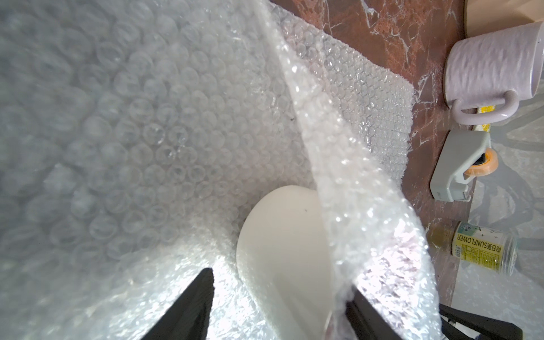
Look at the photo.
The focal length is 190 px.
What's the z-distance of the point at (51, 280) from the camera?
Roughly 8.8 cm.
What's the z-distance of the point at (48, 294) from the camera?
Roughly 8.8 cm.
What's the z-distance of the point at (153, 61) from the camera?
Roughly 9.9 cm.
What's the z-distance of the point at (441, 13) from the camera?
Roughly 27.4 cm.
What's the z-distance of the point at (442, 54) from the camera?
Roughly 29.3 cm.
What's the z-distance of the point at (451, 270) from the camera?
Roughly 46.6 cm.
